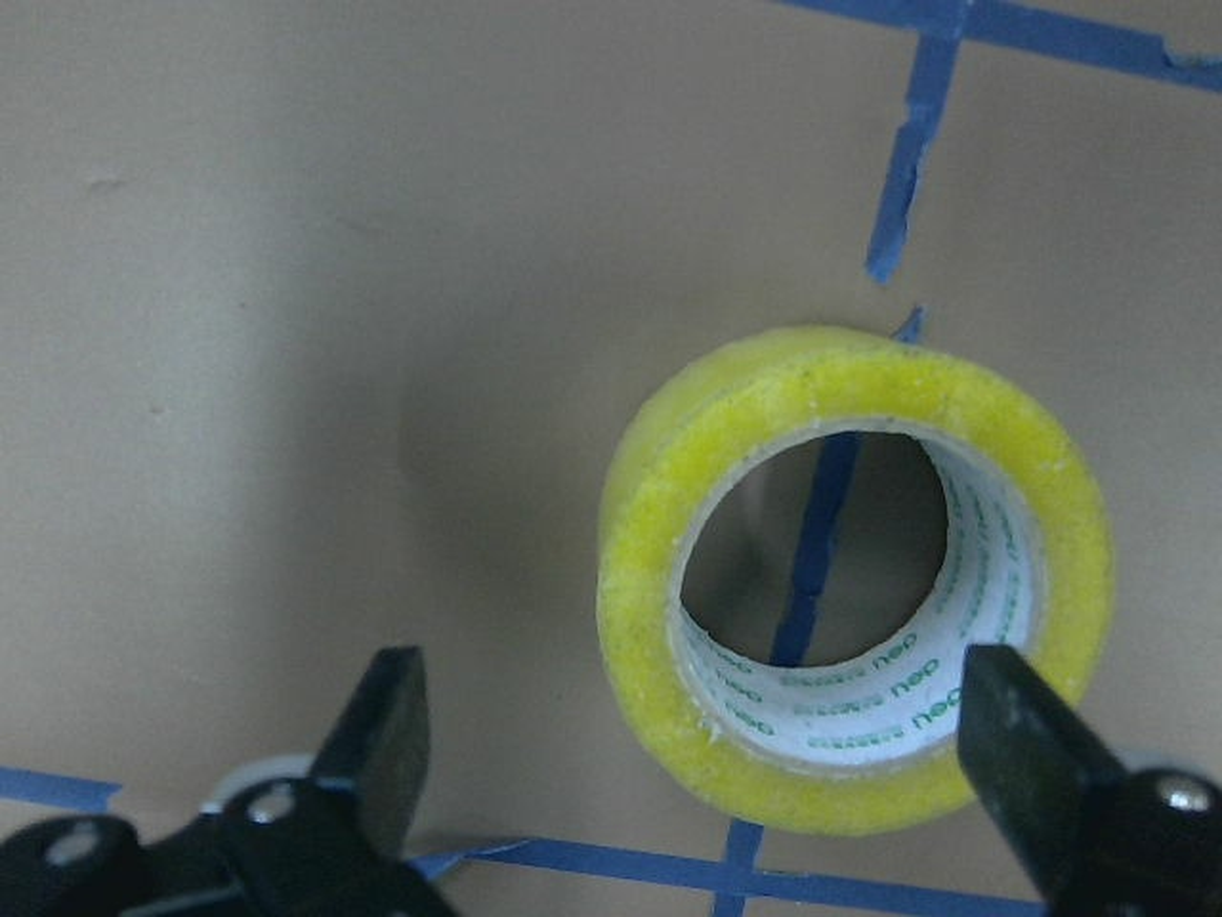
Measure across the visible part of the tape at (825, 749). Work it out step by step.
Actual span: about 11.1 cm
Edge pixels: (600, 574), (1112, 589)
Span in the image = sqrt((1112 - 600)^2 + (589 - 574)^2) = 512 px
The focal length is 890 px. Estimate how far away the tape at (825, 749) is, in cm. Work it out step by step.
Depth = focal length * actual span / span in the image = 890 * 11.1 / 512 = 19.3 cm
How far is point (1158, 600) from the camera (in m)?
0.25
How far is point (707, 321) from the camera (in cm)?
22.6
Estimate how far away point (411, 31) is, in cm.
20.8
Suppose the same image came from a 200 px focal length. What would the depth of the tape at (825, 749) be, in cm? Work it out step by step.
Depth = focal length * actual span / span in the image = 200 * 11.1 / 512 = 4.3 cm
